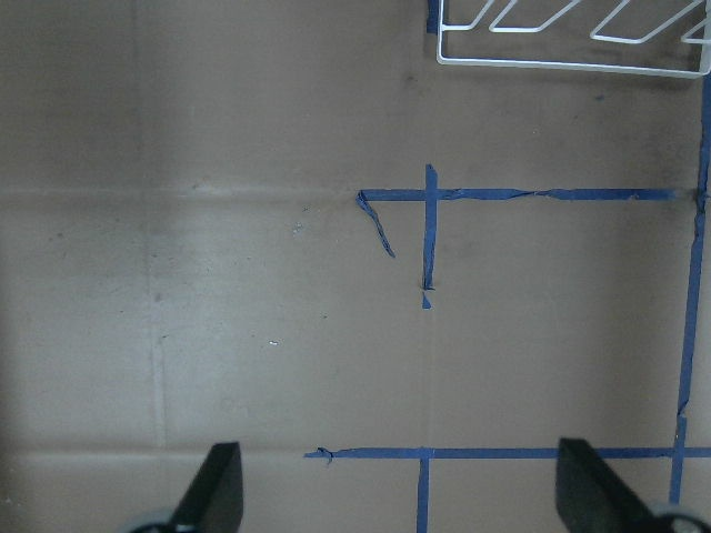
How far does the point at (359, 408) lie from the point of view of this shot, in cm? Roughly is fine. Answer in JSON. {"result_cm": 48}
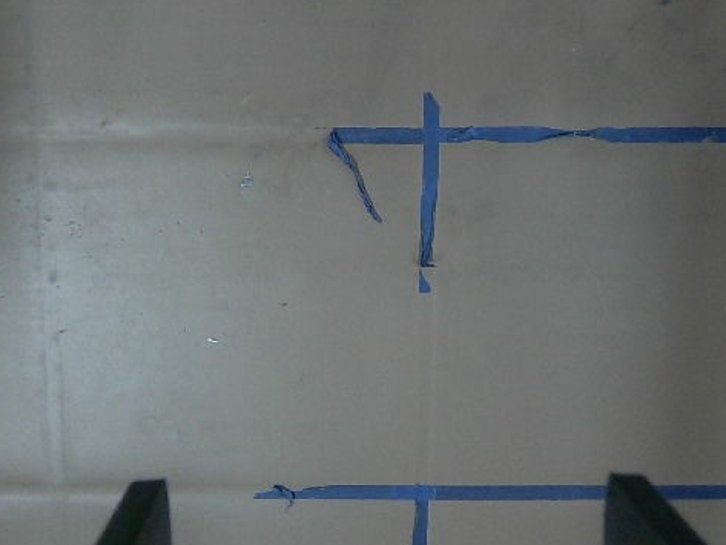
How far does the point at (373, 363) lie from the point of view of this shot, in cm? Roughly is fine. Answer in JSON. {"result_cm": 48}
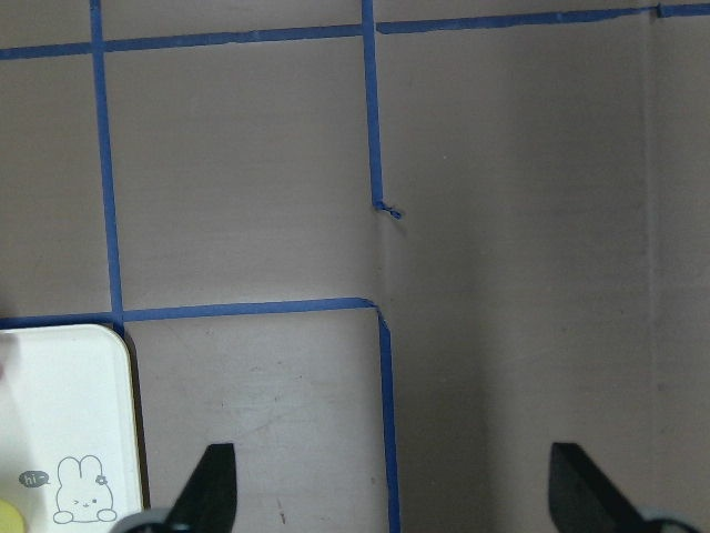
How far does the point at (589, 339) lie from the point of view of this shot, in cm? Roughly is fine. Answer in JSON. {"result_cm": 46}
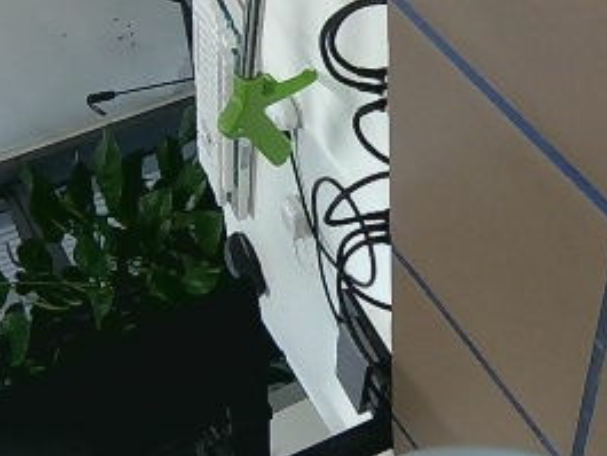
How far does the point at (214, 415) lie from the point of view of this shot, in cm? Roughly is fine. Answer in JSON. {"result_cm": 116}
